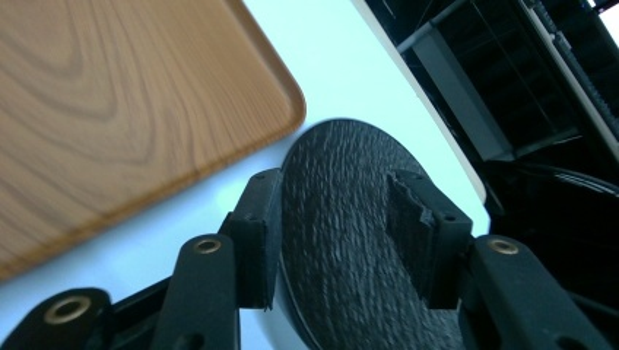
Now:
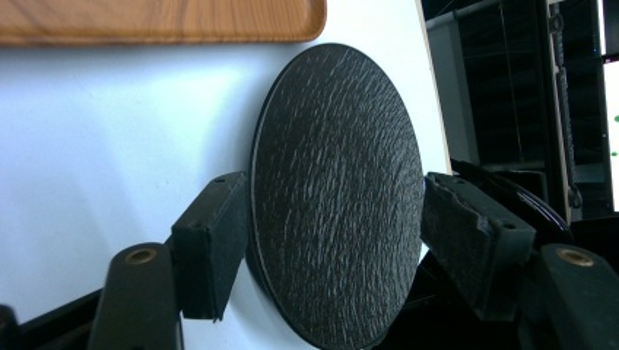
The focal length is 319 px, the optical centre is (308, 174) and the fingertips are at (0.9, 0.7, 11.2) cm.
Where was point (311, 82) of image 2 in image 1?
[309, 163]
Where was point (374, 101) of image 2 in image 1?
[372, 152]
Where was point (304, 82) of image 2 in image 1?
[303, 166]
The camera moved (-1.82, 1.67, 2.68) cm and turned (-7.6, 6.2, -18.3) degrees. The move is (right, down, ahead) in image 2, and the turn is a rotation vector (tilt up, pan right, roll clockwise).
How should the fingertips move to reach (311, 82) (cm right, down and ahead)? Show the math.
In image 1: (309, 163)
Lens distortion: small
Without the rotation = (309, 163) rotated by (7.6, -6.2, 18.3) degrees = (285, 116)
Disparity in y = 116 - 82 = 34 px
Pixels from centre = 116 - 174 = -58 px
Depth = (focal length * move down - pixels from centre * move ahead) / disparity = (319 * 1.67 - (-58) * 2.68) / 34 = (532.73 - (-155.44)) / 34 = 688.17 / 34 = 20.2 cm
Right of the camera = (x - centre x) * depth / focal length = (311 - 308) * 20.2 / 319 = 0.2 cm
Down from the camera = (y - centre y) * depth / focal length = (82 - 174) * 20.2 / 319 = -5.8 cm
From the fingertips = (right, down, depth) - fingertips = (0.2, -5.8, 20.2) - (0.9, 0.7, 11.2) = (-0.7, -6.5, 9.0) cm
Would closing now pinch that exact spot? no
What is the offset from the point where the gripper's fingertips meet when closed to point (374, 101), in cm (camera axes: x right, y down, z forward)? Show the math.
In image 1: (372, 152)
Lens distortion: small
Without the rotation = (372, 152) rotated by (7.6, -6.2, 18.3) degrees = (348, 126)
Disparity in x = 348 - 374 = -26 px
Pixels from centre = 348 - 308 = 40 px
Depth = (focal length * move right - pixels from centre * move ahead) / disparity = (319 * (-1.82) - 40 * 2.68) / (-26) = (-580.58 - 107.2) / (-26) = -687.78 / (-26) = 26.5 cm
Right of the camera = (x - centre x) * depth / focal length = (374 - 308) * 26.5 / 319 = 5.5 cm
Down from the camera = (y - centre y) * depth / focal length = (101 - 174) * 26.5 / 319 = -6.1 cm
From the fingertips = (right, down, depth) - fingertips = (5.5, -6.1, 26.5) - (0.9, 0.7, 11.2) = (4.6, -6.8, 15.3) cm
Would closing now pinch that exact spot? no
